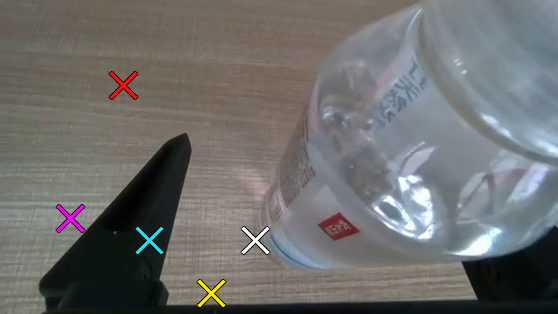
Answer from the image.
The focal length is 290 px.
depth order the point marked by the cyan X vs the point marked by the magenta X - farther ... The point marked by the magenta X.
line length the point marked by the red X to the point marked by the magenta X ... 10.5 centimeters.
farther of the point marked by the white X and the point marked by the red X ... The point marked by the red X.
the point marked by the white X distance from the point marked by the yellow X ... 4.2 centimeters.
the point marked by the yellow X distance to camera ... 17.7 centimeters.
